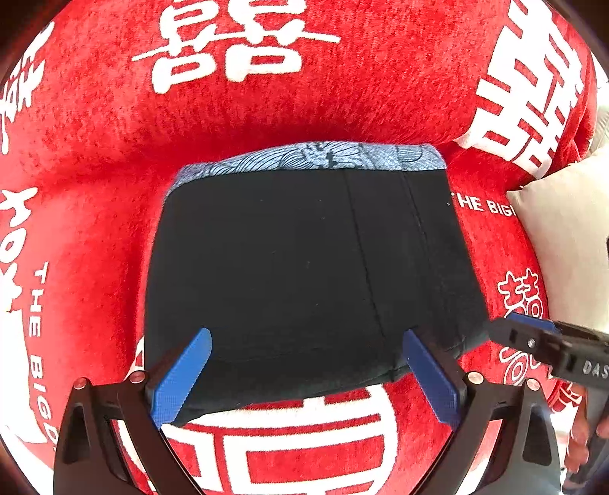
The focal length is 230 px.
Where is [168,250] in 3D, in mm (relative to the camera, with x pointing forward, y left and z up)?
(150, 99, 7)

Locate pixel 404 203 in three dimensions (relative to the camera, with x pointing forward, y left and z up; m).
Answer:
(0.173, -0.079, 0.045)

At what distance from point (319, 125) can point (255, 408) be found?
28.0 centimetres

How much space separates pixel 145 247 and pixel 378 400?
0.297 m

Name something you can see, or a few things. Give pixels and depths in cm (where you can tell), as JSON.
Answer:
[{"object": "red cover", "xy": [267, 114], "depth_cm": 20.2}, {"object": "pants", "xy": [305, 267], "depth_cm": 15.4}, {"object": "cushion", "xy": [571, 236]}]

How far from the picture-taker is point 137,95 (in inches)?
5.57

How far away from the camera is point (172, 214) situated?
0.159m

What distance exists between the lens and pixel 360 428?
169 mm

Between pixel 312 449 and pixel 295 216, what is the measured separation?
0.198m

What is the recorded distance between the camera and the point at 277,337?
13.9 centimetres

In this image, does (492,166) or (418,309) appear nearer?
(418,309)

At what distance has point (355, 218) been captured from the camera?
6.57 inches

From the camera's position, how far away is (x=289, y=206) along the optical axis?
16.5 centimetres

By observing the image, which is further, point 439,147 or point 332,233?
point 439,147

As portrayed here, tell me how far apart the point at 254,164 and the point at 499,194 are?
0.445m

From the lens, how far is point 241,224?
0.159 meters

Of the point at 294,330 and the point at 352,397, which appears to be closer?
the point at 294,330

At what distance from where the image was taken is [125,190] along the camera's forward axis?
0.237m
